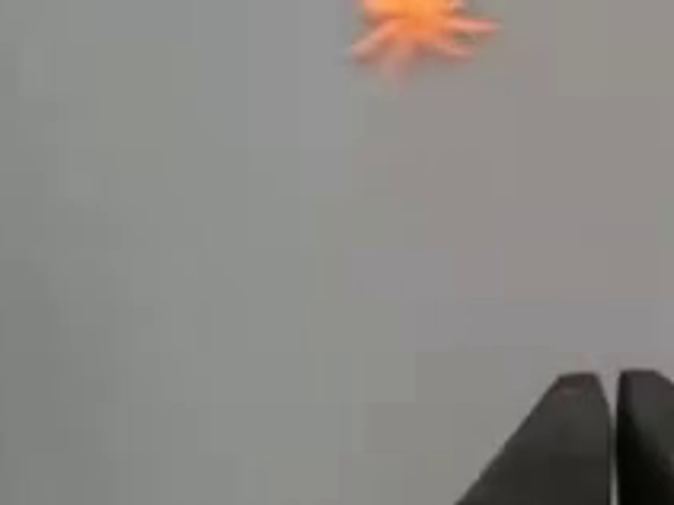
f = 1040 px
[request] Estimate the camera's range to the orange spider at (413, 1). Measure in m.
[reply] Close to 0.226 m.
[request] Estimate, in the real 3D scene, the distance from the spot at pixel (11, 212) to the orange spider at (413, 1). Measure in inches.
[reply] approx 3.8 in
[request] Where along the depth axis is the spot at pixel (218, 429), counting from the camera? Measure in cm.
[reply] Roughly 21.9 cm from the viewpoint.
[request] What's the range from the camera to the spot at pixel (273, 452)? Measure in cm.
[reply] 21.6 cm or so.
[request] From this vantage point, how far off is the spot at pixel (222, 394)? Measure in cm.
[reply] 22.0 cm.
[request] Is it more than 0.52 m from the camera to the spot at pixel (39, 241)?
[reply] No.
